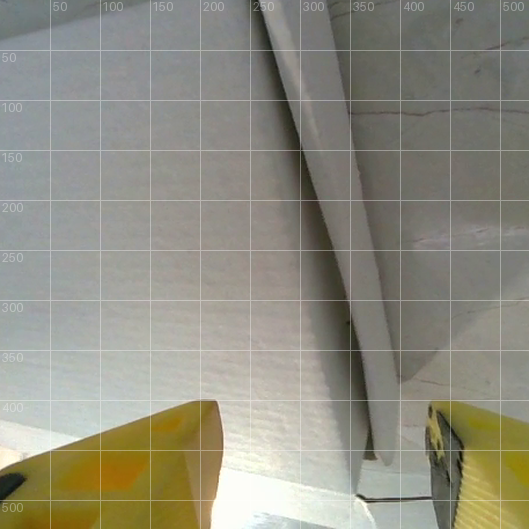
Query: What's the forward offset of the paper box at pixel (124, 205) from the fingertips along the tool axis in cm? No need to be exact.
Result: 3 cm.
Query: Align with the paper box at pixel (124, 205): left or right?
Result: Left.
